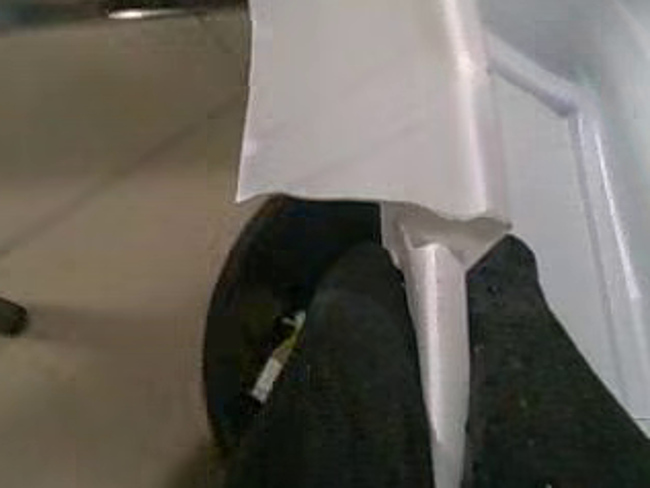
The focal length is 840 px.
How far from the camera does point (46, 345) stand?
66.3cm

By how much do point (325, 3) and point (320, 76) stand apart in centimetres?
1.1

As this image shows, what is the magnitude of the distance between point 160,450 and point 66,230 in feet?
0.65

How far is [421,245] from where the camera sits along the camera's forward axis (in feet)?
0.27

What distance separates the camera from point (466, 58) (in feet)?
0.28

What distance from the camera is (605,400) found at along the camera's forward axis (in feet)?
0.22

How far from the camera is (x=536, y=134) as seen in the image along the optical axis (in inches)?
6.90

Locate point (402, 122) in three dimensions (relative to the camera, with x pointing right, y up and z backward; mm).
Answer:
(8, 13, -88)

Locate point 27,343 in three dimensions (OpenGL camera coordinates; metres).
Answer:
(-0.236, -0.079, -0.665)

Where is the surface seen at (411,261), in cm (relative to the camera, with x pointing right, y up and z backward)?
(0.8, -0.2, -8.2)

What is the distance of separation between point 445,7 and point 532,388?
0.04 m

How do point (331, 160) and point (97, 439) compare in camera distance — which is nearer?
point (331, 160)

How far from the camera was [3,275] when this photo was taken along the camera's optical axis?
2.240 ft

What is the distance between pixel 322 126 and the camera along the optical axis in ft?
0.32

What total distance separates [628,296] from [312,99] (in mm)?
101

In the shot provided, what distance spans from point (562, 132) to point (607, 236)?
0.03 metres

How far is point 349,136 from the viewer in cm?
9.4

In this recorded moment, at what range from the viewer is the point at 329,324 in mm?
72
